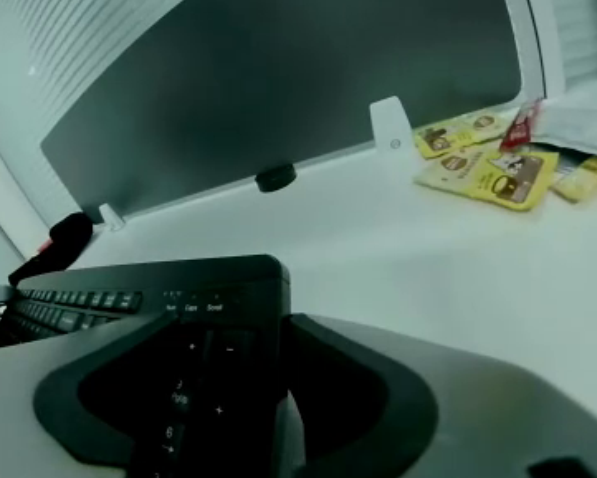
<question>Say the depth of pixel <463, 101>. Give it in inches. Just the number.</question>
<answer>8.6</answer>
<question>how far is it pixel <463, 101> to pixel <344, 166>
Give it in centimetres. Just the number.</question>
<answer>14.3</answer>
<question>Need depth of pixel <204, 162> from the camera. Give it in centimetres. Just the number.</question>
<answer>31.3</answer>
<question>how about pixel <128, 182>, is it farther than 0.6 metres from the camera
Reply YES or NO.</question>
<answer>NO</answer>
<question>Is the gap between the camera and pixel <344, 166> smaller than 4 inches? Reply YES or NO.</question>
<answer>NO</answer>
